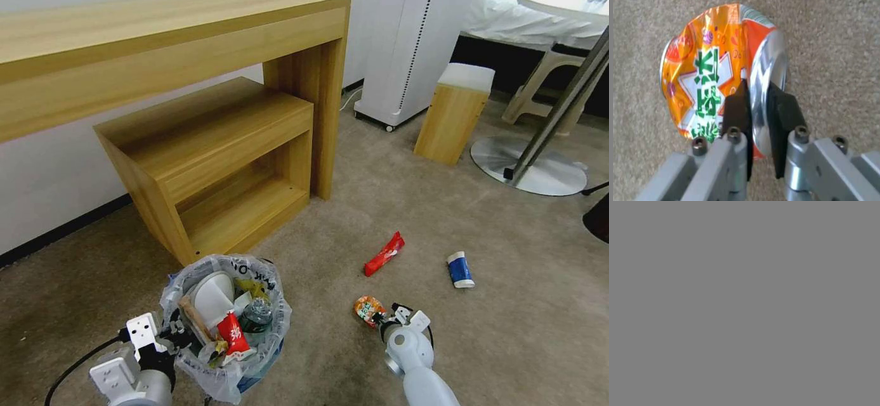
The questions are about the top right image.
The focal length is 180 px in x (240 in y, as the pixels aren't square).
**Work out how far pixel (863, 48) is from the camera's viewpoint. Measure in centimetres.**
About 13.0 centimetres

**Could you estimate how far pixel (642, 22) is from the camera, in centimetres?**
About 24.1 centimetres

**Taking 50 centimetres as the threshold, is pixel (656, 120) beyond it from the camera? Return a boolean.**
False

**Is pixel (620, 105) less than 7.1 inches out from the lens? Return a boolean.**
False

